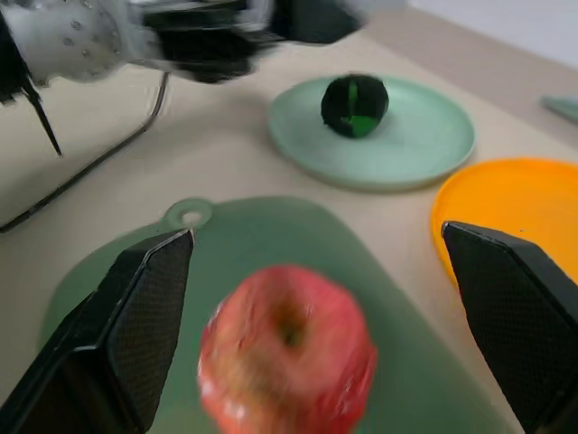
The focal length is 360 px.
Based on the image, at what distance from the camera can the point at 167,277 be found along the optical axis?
80 millimetres

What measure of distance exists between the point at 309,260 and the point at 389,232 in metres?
0.07

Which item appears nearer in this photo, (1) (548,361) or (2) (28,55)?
(1) (548,361)

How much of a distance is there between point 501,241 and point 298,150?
0.27m

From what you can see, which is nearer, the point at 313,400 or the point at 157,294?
the point at 157,294

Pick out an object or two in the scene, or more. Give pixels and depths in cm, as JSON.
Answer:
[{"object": "dark ball", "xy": [353, 105], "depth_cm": 32.2}, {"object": "mint plate", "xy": [424, 136], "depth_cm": 34.5}]

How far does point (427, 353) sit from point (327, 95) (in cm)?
23.3

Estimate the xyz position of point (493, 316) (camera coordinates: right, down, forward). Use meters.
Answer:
(0.046, 0.022, 0.078)

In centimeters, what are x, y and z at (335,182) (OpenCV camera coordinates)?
(4.4, -2.9, 30.4)

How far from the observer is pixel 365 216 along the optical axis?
276mm

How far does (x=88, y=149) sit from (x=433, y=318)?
330 millimetres

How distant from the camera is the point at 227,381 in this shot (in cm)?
13.8

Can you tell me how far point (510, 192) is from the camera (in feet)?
0.94

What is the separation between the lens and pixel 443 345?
0.663 ft

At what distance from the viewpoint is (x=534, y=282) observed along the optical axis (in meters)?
0.07

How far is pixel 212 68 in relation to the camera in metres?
0.23

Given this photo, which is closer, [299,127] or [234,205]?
[234,205]

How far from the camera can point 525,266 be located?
2.73 inches
